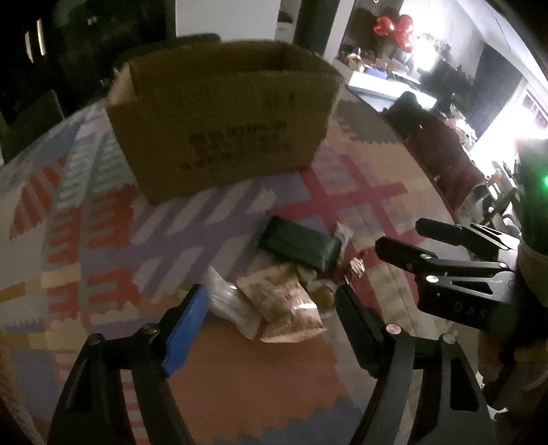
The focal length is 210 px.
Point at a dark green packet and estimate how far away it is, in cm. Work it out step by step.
Position in the image: (299, 244)
Opposite edges: (264, 231), (337, 258)
Size in pixels = sqrt((337 - 264)^2 + (258 - 231)^2) = 78 px
Physical size ≈ 8.6 cm
Depth = focal length * physical size / size in pixels = 210 * 8.6 / 78 = 23.2 cm
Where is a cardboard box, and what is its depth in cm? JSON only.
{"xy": [198, 116], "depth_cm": 15.4}
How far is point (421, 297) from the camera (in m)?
0.085
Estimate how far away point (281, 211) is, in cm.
25.8
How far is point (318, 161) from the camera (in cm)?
30.9
